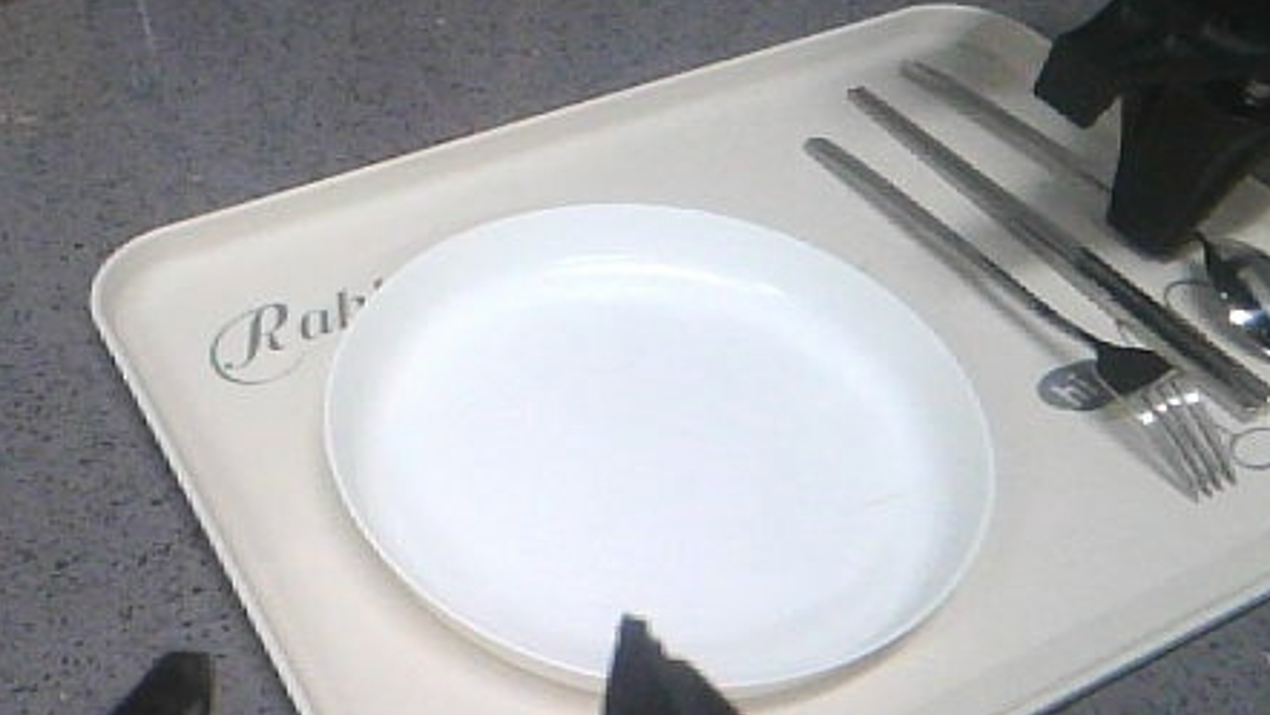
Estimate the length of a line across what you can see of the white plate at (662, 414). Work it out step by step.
Real size ≈ 18.3 cm
Edges: (328, 439), (988, 452)
Size in the image = √((988 − 328)² + (452 − 439)²) = 660 px
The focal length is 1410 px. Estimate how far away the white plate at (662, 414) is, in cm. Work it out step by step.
Depth = focal length × real size ÷ size in the image = 1410 × 18.3 ÷ 660 = 39.1 cm
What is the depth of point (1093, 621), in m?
0.369
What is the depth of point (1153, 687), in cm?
35.7
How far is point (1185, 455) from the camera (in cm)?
40.9
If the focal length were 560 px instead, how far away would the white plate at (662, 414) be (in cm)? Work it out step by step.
Depth = focal length × real size ÷ size in the image = 560 × 18.3 ÷ 660 = 15.5 cm
